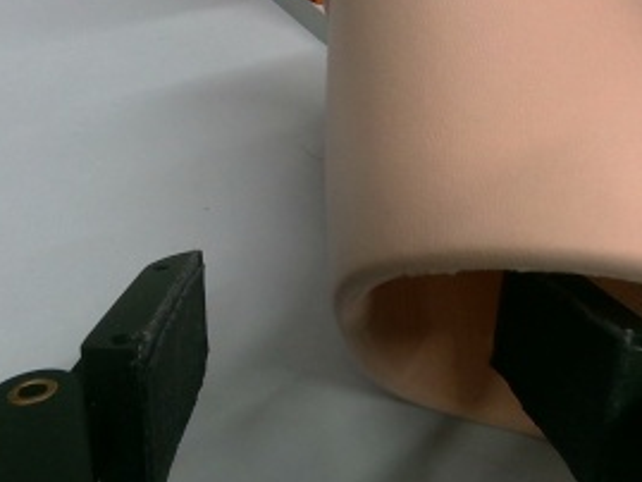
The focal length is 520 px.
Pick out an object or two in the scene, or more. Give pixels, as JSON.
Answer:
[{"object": "strap", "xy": [564, 120]}]

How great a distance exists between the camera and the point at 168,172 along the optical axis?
16.7cm

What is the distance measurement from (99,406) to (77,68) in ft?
0.542

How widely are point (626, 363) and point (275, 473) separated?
0.250 feet

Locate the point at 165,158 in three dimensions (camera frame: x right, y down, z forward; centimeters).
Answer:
(-5.2, -2.7, 17.1)

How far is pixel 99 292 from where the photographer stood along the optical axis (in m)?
0.134

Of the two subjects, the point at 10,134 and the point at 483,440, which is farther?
the point at 10,134

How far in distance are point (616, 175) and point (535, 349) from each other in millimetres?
35

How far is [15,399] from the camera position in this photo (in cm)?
6.4

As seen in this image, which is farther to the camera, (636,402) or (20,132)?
(20,132)

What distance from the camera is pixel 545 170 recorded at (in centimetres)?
6.5

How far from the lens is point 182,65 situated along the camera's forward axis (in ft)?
0.675

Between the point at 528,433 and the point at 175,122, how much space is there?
14.7 centimetres

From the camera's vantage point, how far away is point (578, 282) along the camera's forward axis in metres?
0.083

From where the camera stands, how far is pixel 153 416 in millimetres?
70

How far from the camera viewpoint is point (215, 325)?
134 mm

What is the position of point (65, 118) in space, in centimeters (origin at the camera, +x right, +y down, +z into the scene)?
(-8.7, -4.2, 17.5)
